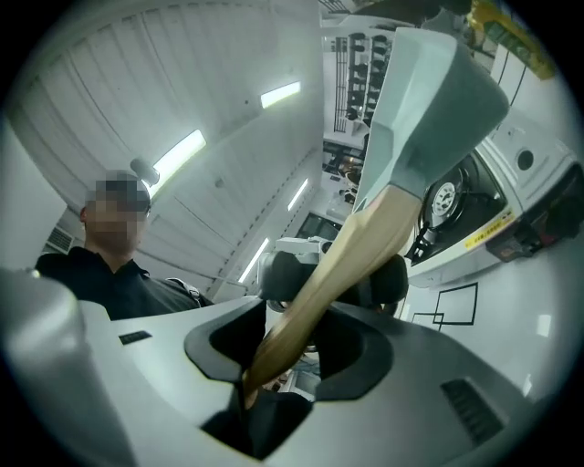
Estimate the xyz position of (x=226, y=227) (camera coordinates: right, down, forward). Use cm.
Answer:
(-121.8, -6.4, 237.9)

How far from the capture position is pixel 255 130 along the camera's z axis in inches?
79.00

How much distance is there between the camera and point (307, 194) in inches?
181.63

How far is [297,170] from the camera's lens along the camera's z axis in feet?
12.498

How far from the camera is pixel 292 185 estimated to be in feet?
12.129

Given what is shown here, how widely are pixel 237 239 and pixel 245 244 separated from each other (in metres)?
0.216

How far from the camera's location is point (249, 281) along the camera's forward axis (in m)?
3.773

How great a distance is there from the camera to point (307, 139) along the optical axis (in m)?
3.624

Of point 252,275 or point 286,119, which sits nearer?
point 286,119

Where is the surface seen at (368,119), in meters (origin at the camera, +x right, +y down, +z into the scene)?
(1.628, -2.432, 2.260)

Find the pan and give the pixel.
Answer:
(429, 99)

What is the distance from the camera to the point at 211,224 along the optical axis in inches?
80.24

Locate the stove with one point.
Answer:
[456, 205]

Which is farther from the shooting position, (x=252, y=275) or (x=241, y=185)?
(x=252, y=275)

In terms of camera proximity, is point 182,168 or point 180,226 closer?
point 182,168

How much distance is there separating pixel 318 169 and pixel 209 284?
4759mm

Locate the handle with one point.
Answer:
(357, 255)

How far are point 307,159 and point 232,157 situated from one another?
2.724m

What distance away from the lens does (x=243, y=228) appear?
2820 mm

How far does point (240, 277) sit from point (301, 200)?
10.012 feet
